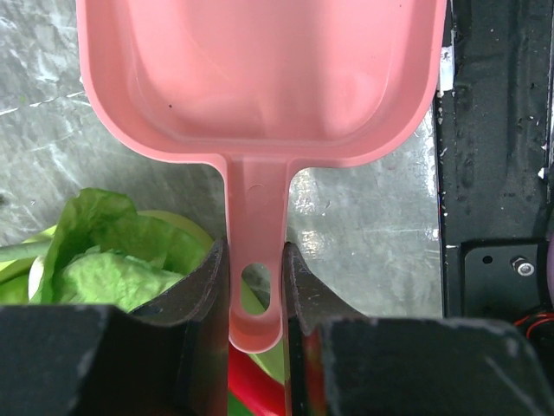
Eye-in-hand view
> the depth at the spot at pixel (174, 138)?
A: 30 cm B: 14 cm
B
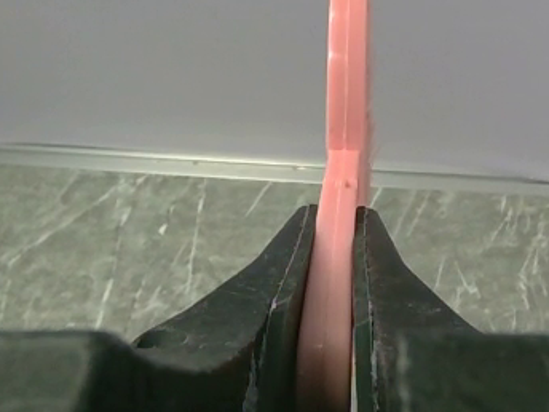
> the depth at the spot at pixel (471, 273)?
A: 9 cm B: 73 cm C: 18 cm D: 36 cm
B
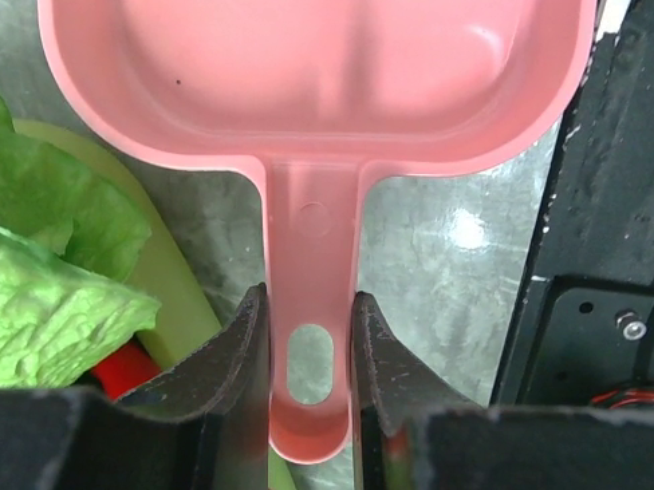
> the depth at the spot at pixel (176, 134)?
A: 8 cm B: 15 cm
B
